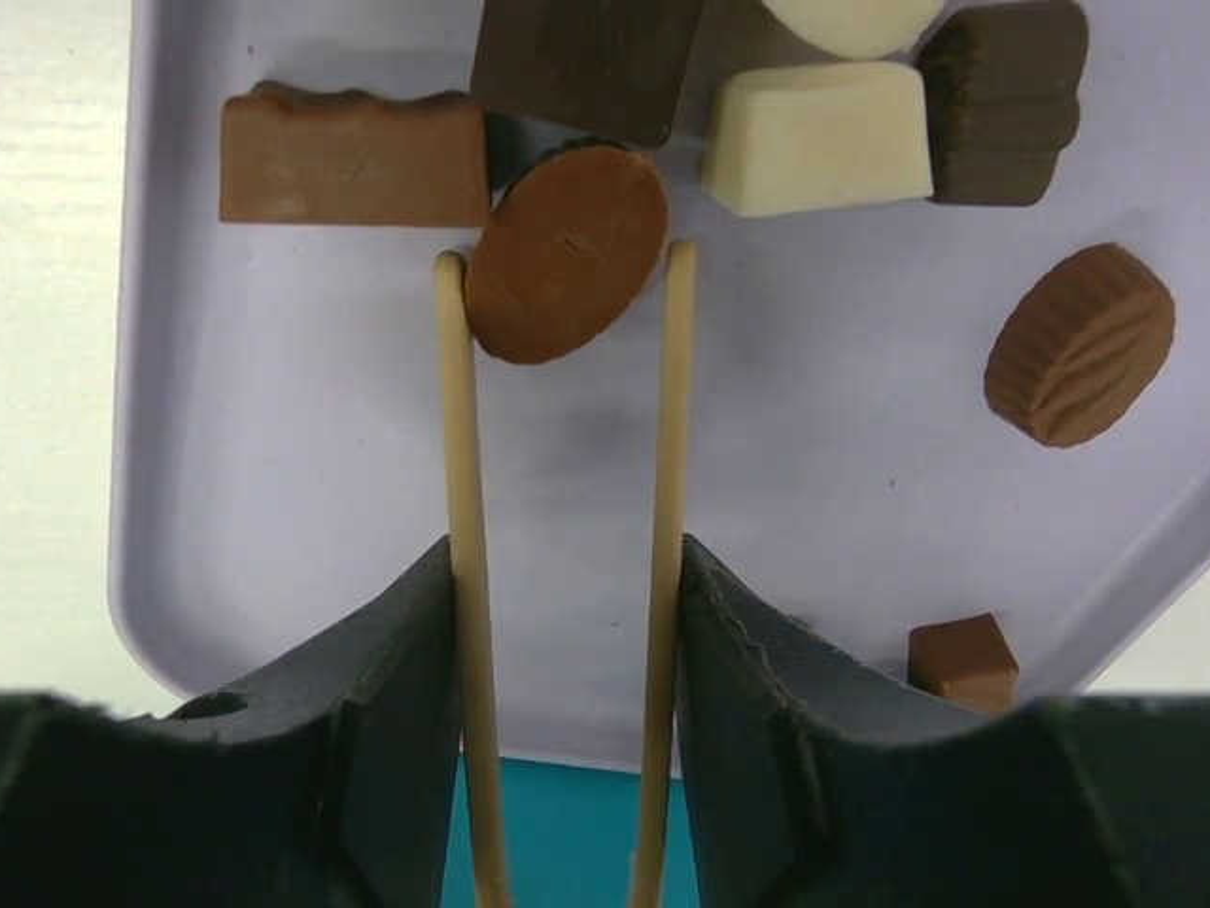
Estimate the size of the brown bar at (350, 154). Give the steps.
True size ≈ 3.3 cm
Opposite edges: (219, 151), (482, 158)
Size in pixels = sqrt((482 - 219)^2 + (158 - 151)^2) = 263 px
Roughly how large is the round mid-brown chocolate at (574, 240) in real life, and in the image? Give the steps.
True size ≈ 3.5 cm
Opposite edges: (508, 363), (624, 148)
Size in pixels = sqrt((624 - 508)^2 + (363 - 148)^2) = 244 px
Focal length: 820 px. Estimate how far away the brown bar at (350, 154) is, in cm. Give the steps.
Depth = focal length * true size / size in pixels = 820 * 3.3 / 263 = 10.3 cm
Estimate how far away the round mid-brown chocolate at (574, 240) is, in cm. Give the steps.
Depth = focal length * true size / size in pixels = 820 * 3.5 / 244 = 11.8 cm
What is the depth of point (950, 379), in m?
0.16
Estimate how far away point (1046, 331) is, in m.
0.14
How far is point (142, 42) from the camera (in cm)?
10.7
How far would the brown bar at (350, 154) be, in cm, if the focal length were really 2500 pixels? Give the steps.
Depth = focal length * true size / size in pixels = 2500 * 3.3 / 263 = 31.4 cm
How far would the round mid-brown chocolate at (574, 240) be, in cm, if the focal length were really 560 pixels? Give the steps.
Depth = focal length * true size / size in pixels = 560 * 3.5 / 244 = 8.0 cm
